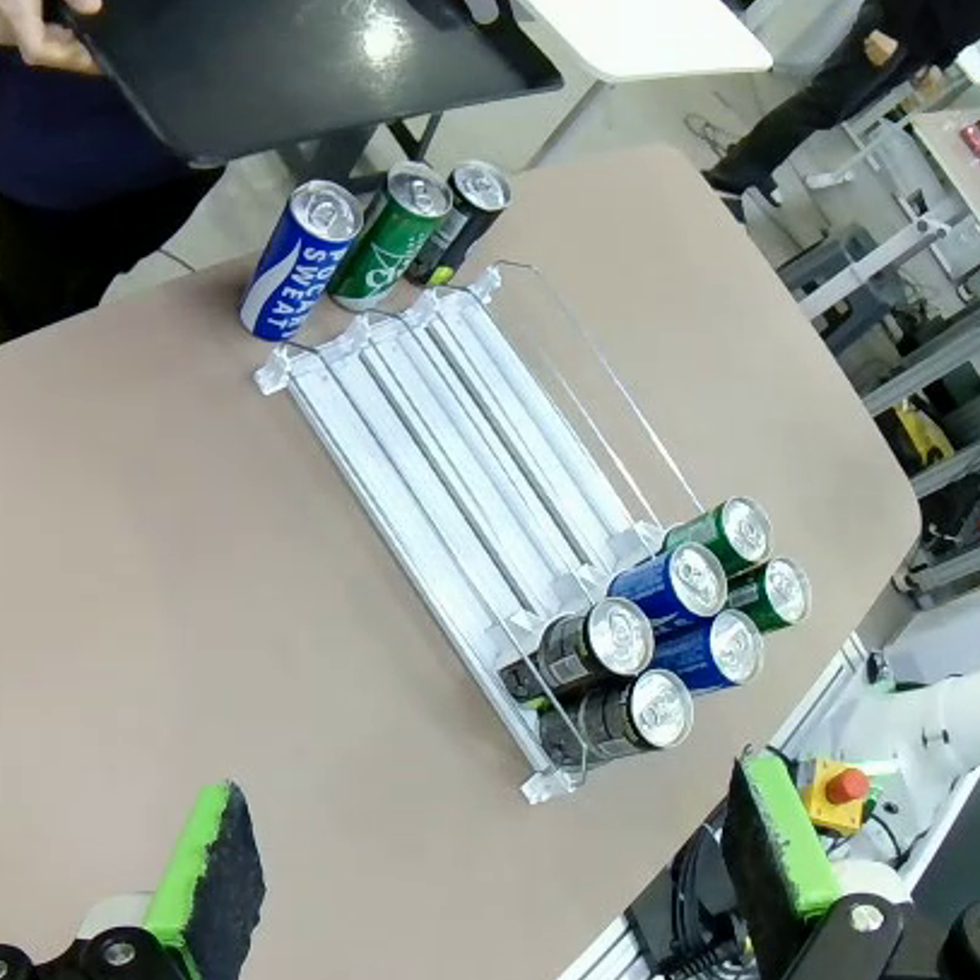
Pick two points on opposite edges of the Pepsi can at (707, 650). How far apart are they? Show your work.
Physical size ~ 4.5 cm
Opposite edges: (697, 627), (723, 687)
Size in pixels = sqrt((723 - 697)**2 + (687 - 627)**2) = 65 px
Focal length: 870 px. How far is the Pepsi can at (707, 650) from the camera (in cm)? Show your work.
Distance from the camera = focal length * physical size / size in pixels = 870 * 4.5 / 65 = 60.2 cm
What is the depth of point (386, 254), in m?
0.627
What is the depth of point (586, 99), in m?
1.369
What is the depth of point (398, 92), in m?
0.575
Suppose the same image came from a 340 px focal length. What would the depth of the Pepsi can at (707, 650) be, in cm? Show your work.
Distance from the camera = focal length * physical size / size in pixels = 340 * 4.5 / 65 = 23.5 cm
